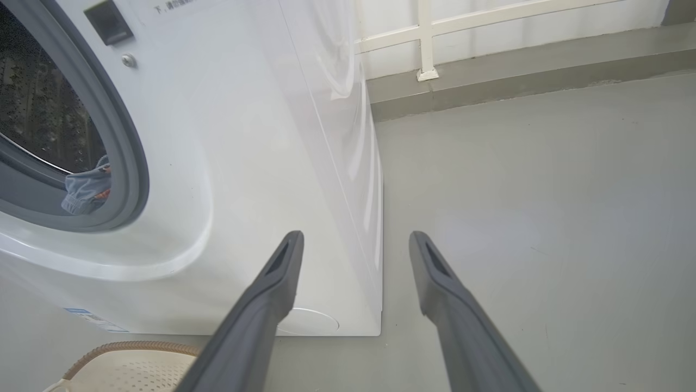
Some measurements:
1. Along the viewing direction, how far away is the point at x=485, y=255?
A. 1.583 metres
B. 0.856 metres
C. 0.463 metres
C
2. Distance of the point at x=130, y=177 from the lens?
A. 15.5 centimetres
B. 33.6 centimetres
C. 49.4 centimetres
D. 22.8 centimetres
D
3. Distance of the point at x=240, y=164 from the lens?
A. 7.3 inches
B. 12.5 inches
A
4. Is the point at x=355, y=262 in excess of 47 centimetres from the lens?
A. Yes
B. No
B
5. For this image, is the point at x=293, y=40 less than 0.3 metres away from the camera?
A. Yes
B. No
A
